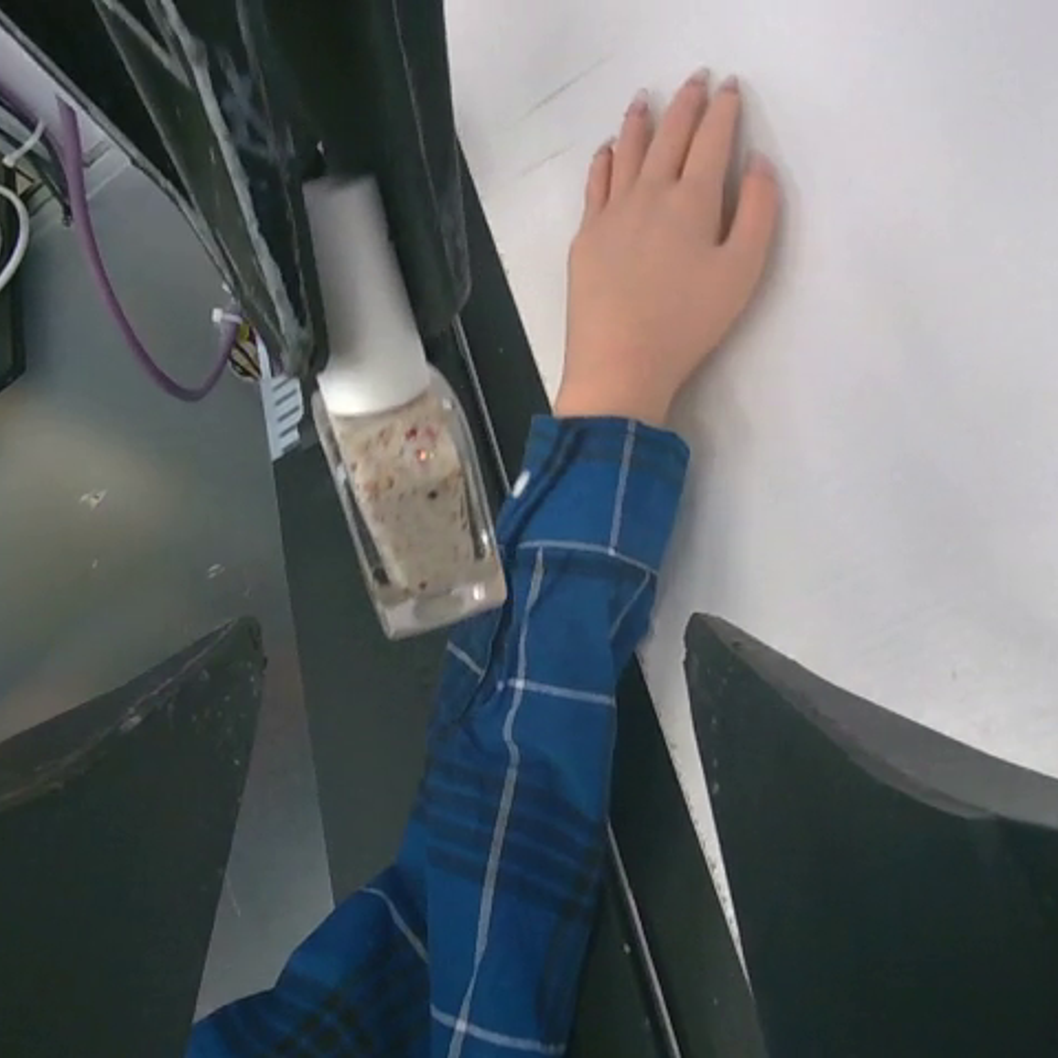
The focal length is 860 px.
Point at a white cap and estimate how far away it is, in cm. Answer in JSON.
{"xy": [378, 373], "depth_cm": 12.0}
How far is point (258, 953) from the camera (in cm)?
39.2
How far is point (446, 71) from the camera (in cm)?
10.5
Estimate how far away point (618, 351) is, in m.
0.354
